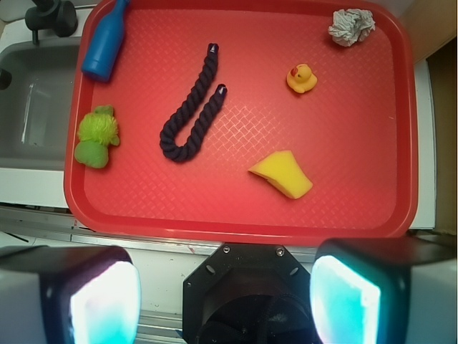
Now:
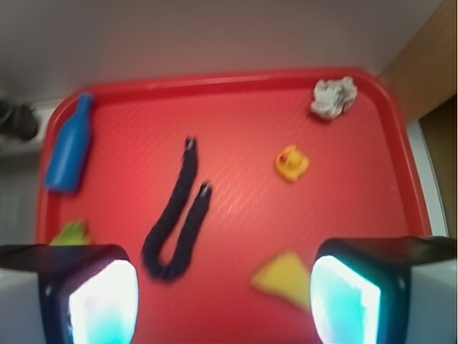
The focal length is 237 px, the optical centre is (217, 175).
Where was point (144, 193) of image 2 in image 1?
[167, 87]
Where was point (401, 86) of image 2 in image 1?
[414, 26]
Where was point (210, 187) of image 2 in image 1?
[225, 89]
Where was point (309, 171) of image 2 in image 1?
[316, 89]
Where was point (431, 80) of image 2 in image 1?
[437, 20]
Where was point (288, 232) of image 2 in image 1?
[287, 138]
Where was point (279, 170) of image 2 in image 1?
[288, 83]
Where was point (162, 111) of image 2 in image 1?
[191, 18]
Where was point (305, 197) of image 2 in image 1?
[309, 111]
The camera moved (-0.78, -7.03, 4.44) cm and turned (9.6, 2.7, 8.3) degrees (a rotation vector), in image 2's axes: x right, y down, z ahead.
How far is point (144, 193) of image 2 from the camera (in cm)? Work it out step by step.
In image 1: (167, 87)
Lens distortion: small
Corrected for the turn = (167, 87) rotated by (-9.6, -2.7, -8.3) degrees = (149, 138)
Parallax in y = 138 - 193 = -55 px
Pixels from centre = 138 - 175 = -37 px
Depth = (focal length * move down - pixels from centre * move ahead) / parallax = (237 * (-7.03) - (-37) * 4.44) / (-55) = (-1666.11 - (-164.28)) / (-55) = -1501.83 / (-55) = 27.3 cm
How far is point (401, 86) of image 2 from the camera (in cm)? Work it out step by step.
In image 1: (414, 26)
Lens distortion: too large to triangulate
Depth by eye ≈ 26.4 cm
